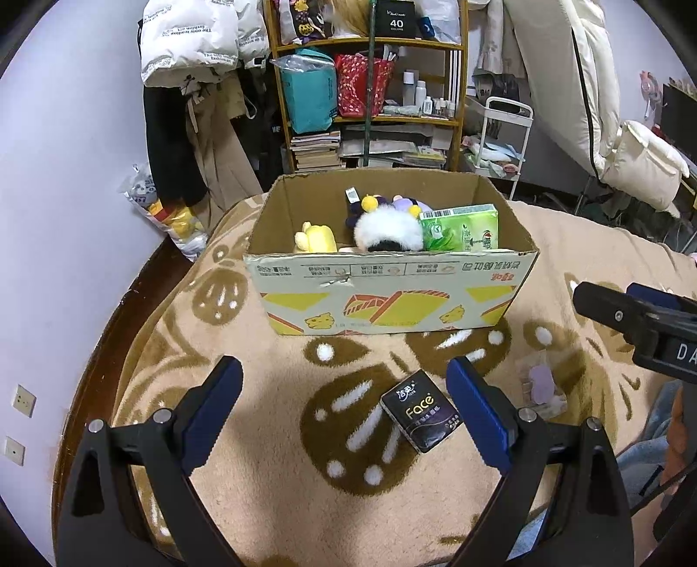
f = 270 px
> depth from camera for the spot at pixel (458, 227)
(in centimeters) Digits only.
22.5
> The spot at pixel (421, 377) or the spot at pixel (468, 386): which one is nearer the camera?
spot at pixel (468, 386)
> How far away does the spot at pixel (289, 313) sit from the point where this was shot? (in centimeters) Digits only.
24.1
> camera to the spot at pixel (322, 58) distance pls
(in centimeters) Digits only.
68.4
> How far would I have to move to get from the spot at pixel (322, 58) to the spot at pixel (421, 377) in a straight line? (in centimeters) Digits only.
98.9
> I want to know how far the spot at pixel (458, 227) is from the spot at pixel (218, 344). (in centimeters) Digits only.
28.5
